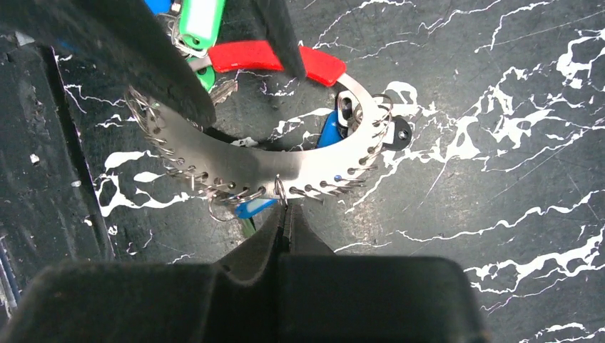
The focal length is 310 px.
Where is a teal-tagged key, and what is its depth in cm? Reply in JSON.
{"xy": [194, 24], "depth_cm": 17.4}
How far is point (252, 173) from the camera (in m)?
0.17
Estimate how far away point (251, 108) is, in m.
0.19
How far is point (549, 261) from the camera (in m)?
0.21
